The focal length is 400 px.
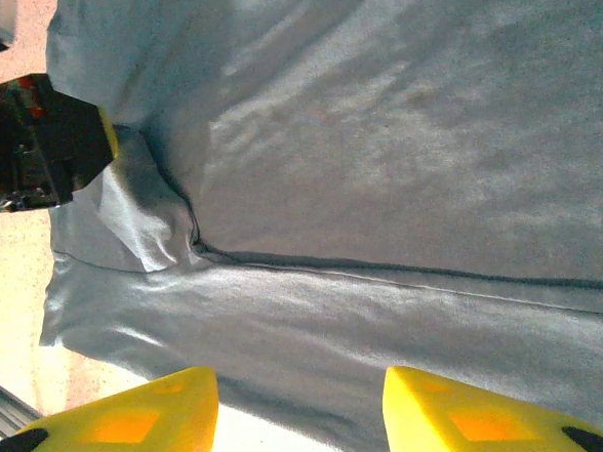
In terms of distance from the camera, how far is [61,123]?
222 millimetres

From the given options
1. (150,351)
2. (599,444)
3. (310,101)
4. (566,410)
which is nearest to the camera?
(599,444)

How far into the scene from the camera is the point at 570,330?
18.9 centimetres

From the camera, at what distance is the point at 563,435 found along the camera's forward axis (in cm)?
6.0

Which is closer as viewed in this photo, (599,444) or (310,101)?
(599,444)

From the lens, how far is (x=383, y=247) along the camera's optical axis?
240 millimetres

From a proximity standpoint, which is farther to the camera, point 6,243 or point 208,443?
point 6,243

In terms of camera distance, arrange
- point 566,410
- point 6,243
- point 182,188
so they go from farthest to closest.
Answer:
point 6,243 > point 182,188 > point 566,410

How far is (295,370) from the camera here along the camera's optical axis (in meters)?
0.279

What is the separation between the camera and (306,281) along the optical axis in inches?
10.66

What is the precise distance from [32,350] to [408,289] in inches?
20.47

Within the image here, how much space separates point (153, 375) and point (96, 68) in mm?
307

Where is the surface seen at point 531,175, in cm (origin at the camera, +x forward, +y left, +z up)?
(19.6, -11.2, 2.4)

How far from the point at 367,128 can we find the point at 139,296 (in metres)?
0.265

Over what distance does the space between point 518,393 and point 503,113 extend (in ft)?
0.465

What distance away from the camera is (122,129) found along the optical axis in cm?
35.2

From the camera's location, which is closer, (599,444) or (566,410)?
(599,444)

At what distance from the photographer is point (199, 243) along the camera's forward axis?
0.326 m

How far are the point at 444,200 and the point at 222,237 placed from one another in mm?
169

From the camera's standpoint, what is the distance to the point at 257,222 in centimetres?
29.2

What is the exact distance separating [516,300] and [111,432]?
19.4 cm

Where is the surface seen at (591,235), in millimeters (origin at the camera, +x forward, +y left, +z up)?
(184, -132, -4)

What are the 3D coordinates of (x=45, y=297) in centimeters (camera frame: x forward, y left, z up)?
(48.2, 31.5, -8.8)
